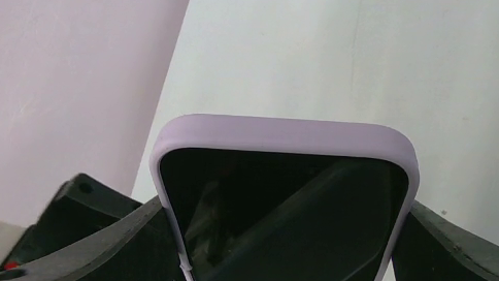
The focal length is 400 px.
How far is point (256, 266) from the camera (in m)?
0.141
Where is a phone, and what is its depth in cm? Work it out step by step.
Pixel: (285, 235)
Edge pixels: (172, 227), (395, 240)
Size in pixels = sqrt((395 - 172)**2 + (240 - 227)**2) = 223 px
Physical size ~ 7.2 cm
Depth = focal length * physical size / size in pixels = 400 * 7.2 / 223 = 12.9 cm
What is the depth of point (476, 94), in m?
0.365
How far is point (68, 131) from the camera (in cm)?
71.3
